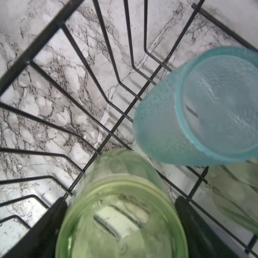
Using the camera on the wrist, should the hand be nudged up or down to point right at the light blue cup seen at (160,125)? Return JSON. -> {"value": "up"}
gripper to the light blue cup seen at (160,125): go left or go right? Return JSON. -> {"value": "right"}
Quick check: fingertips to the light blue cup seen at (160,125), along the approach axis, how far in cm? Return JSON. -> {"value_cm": 2.0}
